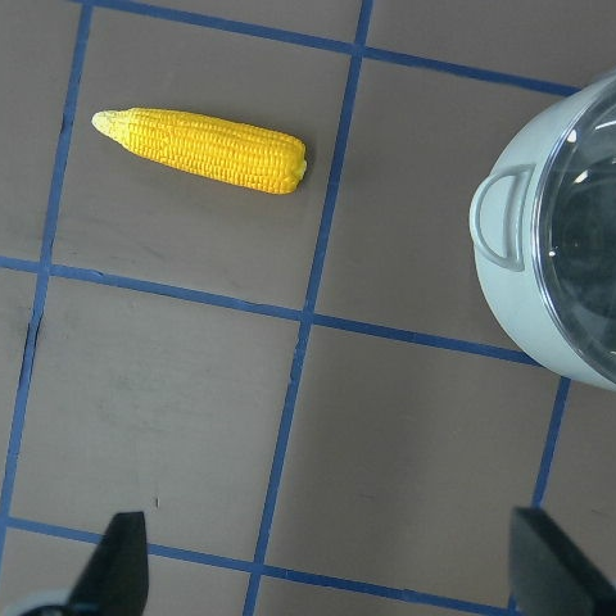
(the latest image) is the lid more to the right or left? right
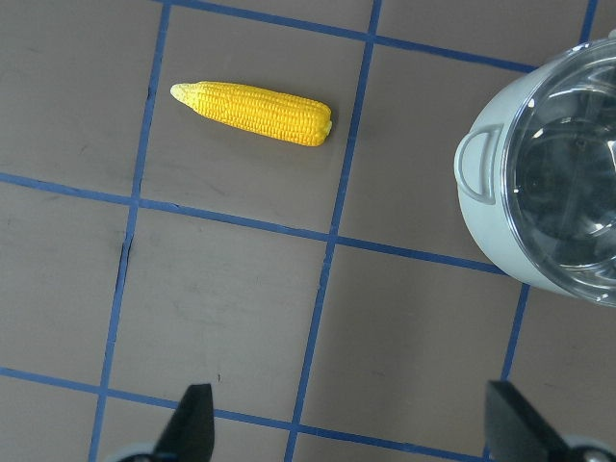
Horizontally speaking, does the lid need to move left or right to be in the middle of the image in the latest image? left
